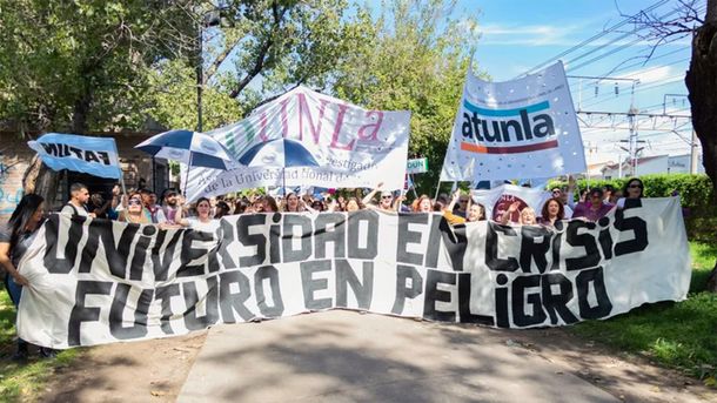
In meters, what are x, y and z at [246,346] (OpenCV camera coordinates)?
(-1.12, 1.44, 6.07)

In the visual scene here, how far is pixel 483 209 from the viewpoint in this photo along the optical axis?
30.3ft

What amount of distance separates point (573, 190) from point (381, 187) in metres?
5.14

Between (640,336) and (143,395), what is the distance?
494cm

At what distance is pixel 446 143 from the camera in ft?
93.1

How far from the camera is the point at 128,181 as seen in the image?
706 inches

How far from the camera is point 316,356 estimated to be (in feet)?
19.0

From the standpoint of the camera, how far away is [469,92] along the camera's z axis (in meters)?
8.39

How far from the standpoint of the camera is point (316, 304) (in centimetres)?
746

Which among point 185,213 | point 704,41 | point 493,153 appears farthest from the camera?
point 185,213

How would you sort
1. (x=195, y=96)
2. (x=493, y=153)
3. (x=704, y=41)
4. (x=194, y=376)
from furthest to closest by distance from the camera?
(x=195, y=96)
(x=493, y=153)
(x=704, y=41)
(x=194, y=376)

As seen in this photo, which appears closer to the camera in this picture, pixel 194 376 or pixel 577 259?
pixel 194 376

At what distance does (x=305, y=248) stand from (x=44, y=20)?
224 inches

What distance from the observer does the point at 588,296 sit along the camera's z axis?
737cm

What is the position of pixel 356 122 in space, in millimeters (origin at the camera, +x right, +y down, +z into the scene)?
(-26, -1143, 8867)

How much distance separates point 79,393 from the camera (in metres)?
4.90

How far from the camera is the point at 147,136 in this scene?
1777 centimetres

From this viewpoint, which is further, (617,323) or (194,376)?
(617,323)

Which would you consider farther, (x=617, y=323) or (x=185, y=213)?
(x=185, y=213)

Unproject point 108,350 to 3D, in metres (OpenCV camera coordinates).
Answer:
(-2.46, 1.47, 6.02)

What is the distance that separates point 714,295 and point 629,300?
3.54 ft

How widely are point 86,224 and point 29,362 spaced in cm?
140

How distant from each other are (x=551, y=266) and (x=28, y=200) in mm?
5745
